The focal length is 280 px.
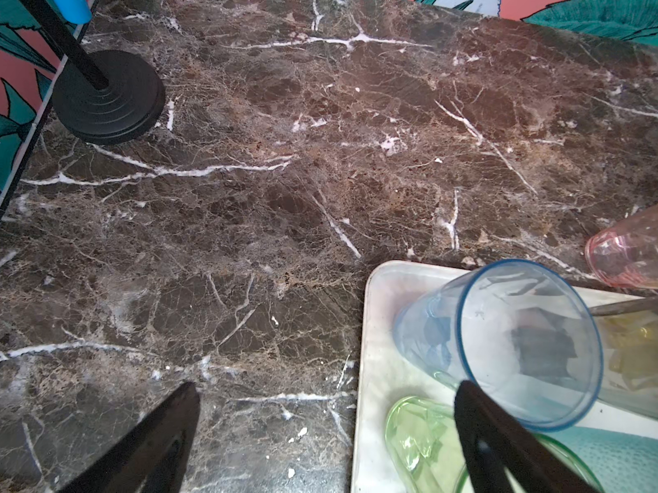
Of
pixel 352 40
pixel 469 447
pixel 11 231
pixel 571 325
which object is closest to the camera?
pixel 469 447

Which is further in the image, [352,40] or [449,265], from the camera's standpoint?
[352,40]

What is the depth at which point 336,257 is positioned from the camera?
0.982ft

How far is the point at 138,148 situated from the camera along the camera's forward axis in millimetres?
306

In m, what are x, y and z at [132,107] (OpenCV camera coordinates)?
(-0.218, -0.144, 0.300)

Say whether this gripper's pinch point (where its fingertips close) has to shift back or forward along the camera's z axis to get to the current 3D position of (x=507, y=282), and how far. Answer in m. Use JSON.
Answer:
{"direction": "forward", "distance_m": 0.086}

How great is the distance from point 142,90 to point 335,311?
1.034ft

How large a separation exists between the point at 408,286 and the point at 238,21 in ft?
1.282

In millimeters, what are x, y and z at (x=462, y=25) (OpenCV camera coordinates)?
(200, -310, 408)

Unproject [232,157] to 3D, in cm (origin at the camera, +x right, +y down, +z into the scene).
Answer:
(-11.1, -9.6, 31.5)

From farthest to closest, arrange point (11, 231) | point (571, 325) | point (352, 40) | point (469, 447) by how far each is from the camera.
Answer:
point (352, 40) → point (11, 231) → point (571, 325) → point (469, 447)

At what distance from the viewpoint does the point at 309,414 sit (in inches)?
10.22

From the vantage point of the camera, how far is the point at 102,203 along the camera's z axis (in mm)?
287

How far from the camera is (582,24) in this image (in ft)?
1.416

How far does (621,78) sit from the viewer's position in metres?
0.414

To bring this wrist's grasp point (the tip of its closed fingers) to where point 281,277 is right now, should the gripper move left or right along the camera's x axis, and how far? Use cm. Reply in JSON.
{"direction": "left", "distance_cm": 4.8}

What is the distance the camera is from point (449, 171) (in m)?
0.342

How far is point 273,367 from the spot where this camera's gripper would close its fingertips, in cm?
18.7

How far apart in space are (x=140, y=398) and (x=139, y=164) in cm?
22.3

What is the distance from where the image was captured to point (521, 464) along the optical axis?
0.066 meters

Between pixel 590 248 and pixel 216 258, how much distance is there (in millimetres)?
426

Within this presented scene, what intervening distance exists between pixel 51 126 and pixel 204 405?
329 millimetres

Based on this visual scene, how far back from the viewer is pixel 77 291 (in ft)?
0.864

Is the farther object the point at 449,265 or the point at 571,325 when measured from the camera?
the point at 449,265

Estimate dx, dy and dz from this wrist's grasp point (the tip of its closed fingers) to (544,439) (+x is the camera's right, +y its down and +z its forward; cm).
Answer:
(10.7, 4.1, 4.4)

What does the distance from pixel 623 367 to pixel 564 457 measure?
4.23 inches
